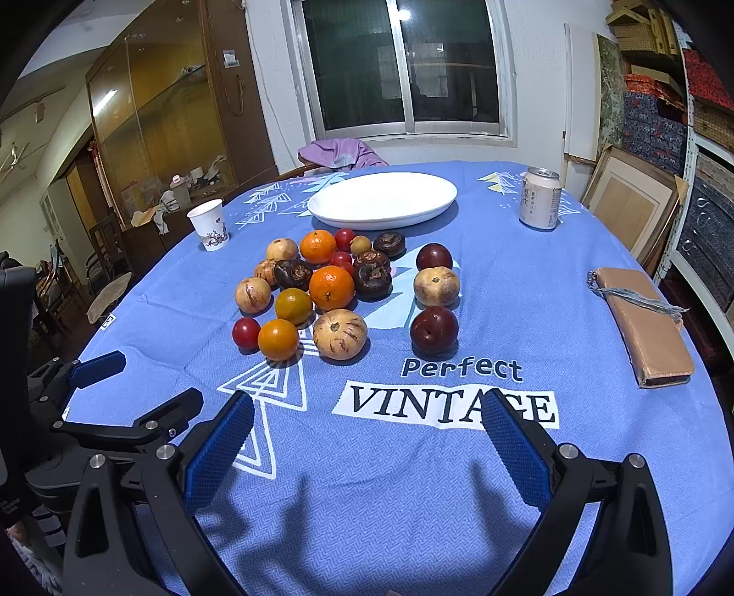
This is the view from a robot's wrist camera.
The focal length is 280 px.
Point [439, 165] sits 650 mm from the camera.
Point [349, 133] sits 1433 mm from the camera.
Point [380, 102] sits 1281 mm from the camera.
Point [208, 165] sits 1371 mm from the camera.
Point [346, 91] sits 1263 mm from the camera.
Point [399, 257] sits 349 mm from the camera.
